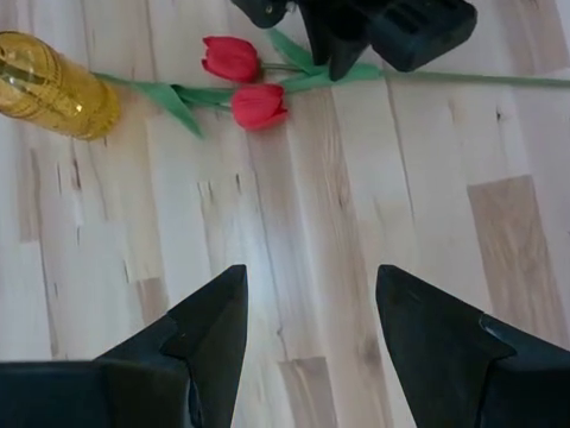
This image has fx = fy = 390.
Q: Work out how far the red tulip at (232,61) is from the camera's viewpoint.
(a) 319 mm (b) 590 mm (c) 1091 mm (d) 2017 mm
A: a
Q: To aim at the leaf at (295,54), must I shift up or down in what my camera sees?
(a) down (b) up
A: b
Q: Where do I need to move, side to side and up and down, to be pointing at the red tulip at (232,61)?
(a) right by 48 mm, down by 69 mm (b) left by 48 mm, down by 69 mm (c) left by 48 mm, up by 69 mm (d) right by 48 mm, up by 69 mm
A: c
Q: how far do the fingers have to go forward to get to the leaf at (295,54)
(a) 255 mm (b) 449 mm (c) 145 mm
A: a
